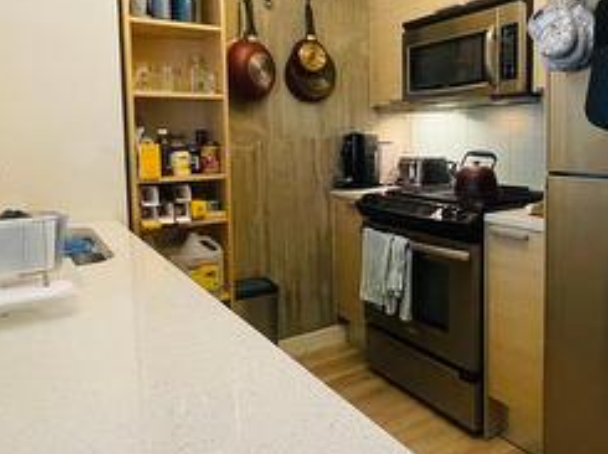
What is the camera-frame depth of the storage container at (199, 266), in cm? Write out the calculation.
Opposite edges: (173, 251), (223, 294)
Physical size across the line of sight ~ 27.3 cm
Size in the image = sqrt((223 - 173)**2 + (294 - 251)**2) = 66 px
Focal length ~ 520 px
Distance = focal length * physical size / size in the image = 520 * 27.3 / 66 = 215.1 cm
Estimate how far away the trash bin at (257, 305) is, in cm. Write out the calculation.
Opposite edges: (270, 278), (270, 341)
Physical size across the line of sight ~ 29.4 cm
Size in the image = 341 - 278 = 63 px
Distance = focal length * physical size / size in the image = 520 * 29.4 / 63 = 242.7 cm
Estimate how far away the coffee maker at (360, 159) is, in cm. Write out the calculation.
Opposite edges: (357, 130), (357, 188)
Physical size across the line of sight ~ 30.8 cm
Size in the image = 188 - 130 = 58 px
Distance = focal length * physical size / size in the image = 520 * 30.8 / 58 = 276.1 cm
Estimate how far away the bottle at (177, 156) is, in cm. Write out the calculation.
Opposite edges: (177, 134), (180, 176)
Physical size across the line of sight ~ 16.9 cm
Size in the image = sqrt((180 - 177)**2 + (176 - 134)**2) = 42 px
Distance = focal length * physical size / size in the image = 520 * 16.9 / 42 = 209.2 cm
